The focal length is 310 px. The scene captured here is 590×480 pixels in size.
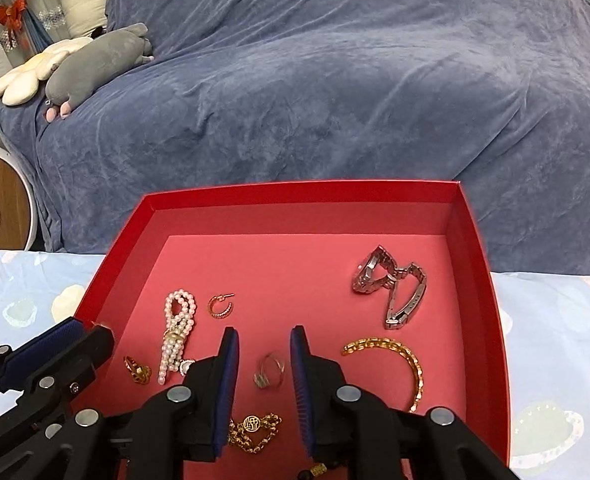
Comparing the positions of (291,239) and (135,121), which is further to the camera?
(135,121)

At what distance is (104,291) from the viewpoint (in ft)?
0.607

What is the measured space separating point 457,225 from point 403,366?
9.7 cm

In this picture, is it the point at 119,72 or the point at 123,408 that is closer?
the point at 123,408

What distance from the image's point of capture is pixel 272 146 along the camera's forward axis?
62.4cm

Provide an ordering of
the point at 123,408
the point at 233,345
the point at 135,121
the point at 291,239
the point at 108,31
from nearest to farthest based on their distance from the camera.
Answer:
the point at 233,345 → the point at 123,408 → the point at 291,239 → the point at 135,121 → the point at 108,31

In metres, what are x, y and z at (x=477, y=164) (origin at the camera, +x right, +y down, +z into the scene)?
(0.373, -0.155, 0.535)

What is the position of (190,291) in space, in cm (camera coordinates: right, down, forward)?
(-7.7, 3.9, 21.9)

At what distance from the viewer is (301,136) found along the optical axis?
598mm

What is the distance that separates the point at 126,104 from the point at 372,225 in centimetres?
73.2

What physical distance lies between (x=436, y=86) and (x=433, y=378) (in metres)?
0.532

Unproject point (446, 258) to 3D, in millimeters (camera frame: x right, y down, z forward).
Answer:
(108, 12, 200)

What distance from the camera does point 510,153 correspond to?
50.2 cm

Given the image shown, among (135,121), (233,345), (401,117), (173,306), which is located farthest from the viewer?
(135,121)

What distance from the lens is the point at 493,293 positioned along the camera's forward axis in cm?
12.6

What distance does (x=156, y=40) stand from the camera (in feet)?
3.109

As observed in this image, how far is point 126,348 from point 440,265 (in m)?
0.232

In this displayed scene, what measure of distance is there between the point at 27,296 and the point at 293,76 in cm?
57.5

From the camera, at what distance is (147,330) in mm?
200

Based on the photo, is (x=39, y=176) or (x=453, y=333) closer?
(x=453, y=333)

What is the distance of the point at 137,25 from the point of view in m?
0.844

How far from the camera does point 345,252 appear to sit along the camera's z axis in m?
0.220

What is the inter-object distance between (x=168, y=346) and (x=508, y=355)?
0.707 ft
